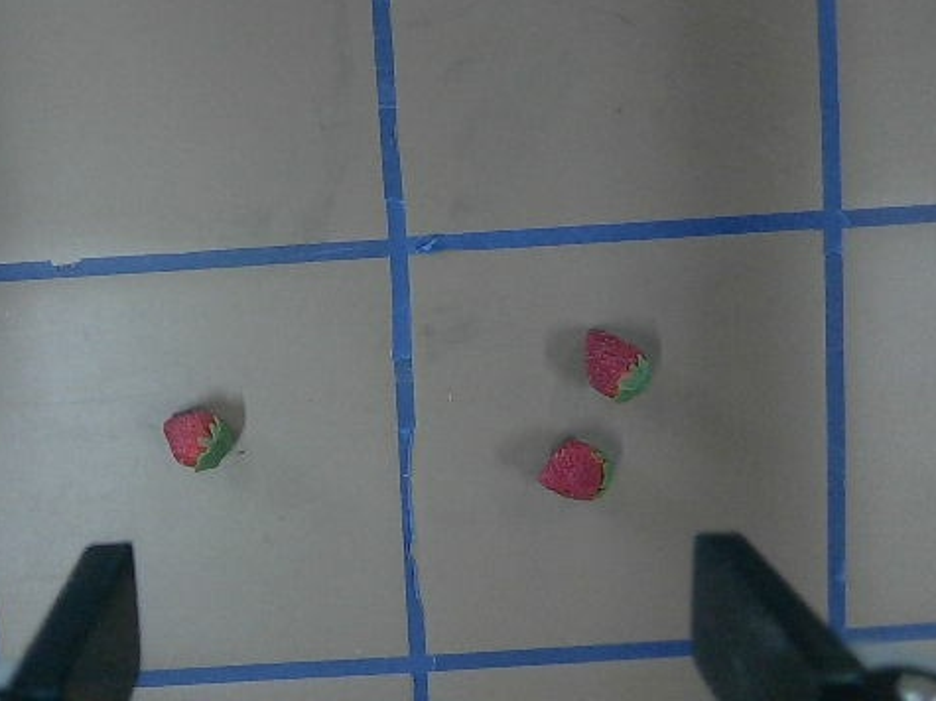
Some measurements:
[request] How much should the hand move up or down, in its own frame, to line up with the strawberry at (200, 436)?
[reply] down 8.3cm
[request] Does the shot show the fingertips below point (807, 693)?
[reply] no
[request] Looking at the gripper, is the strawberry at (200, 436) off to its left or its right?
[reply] left
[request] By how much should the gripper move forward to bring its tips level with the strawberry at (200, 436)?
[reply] 31.3cm
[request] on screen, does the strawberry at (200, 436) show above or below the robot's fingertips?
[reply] above
